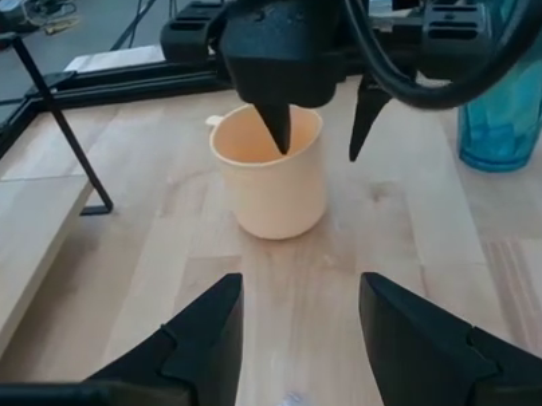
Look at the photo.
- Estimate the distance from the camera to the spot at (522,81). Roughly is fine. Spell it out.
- Thirteen inches
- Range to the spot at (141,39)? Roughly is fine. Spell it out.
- One hundred twenty-four inches
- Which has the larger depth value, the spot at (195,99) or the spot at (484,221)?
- The spot at (195,99)
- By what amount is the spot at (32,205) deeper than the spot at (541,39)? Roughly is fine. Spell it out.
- Three inches
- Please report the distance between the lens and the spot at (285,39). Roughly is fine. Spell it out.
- Seven inches
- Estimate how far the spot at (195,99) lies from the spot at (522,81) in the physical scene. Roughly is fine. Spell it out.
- Fifteen inches
